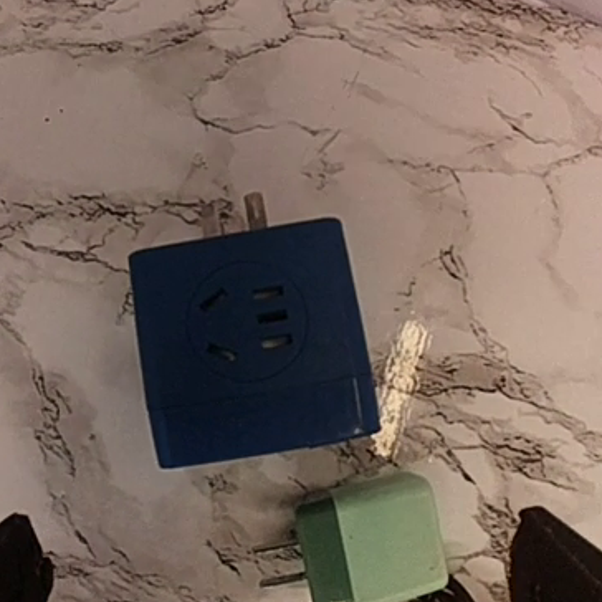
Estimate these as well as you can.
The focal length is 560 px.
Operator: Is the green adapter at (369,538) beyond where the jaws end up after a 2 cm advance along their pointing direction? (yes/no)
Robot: Yes.
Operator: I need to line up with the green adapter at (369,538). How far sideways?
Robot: About 29 mm to the right, I think.
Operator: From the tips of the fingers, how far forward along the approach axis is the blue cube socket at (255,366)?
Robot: Approximately 53 mm.
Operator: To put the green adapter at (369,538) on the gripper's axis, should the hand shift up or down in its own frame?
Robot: Shift down.
